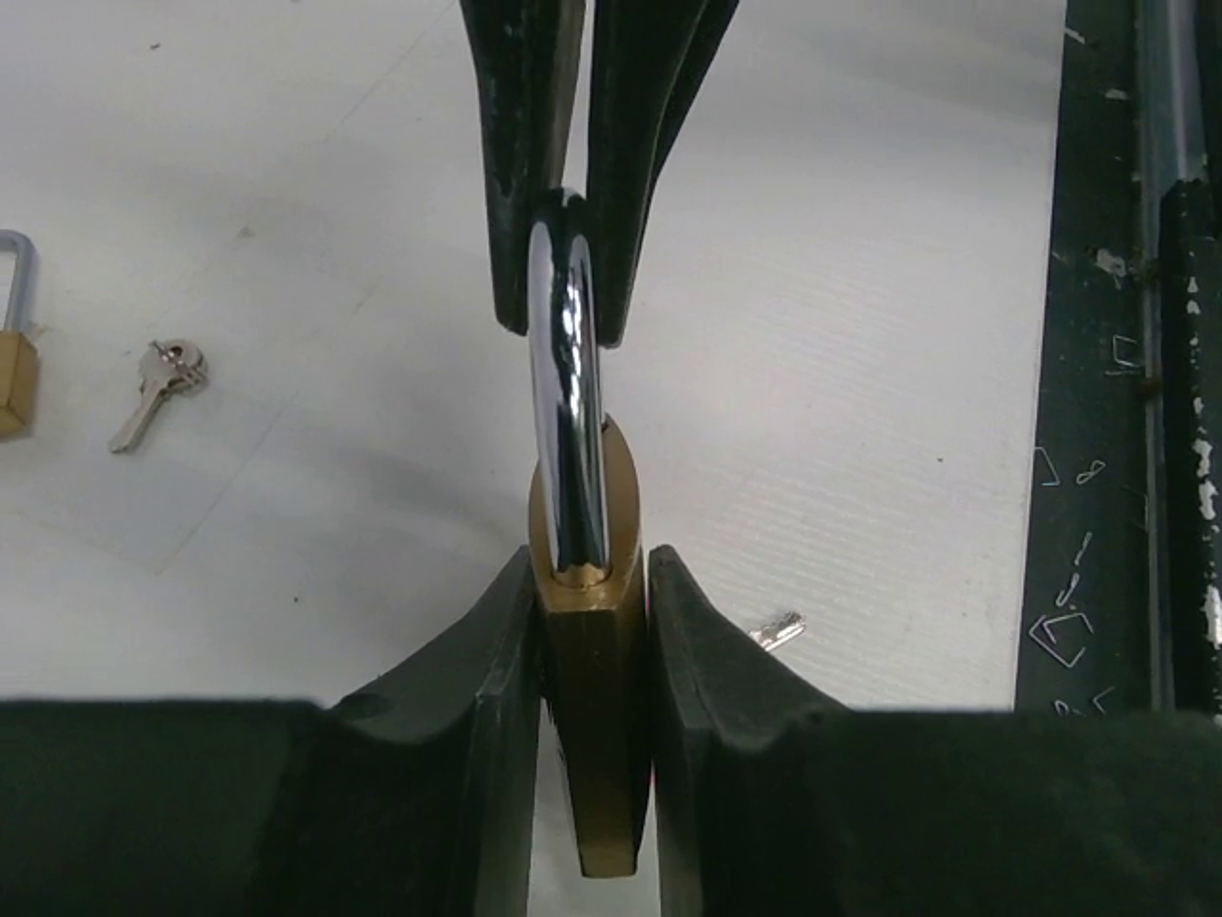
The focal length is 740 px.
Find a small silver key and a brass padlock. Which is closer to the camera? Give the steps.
Small silver key: at (172, 367), depth ≈ 19.0 cm
Brass padlock: at (587, 562), depth ≈ 9.9 cm
Compare the depths: 9.9 < 19.0
Answer: brass padlock
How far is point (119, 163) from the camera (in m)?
0.232
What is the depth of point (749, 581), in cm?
17.6
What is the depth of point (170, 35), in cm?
26.7
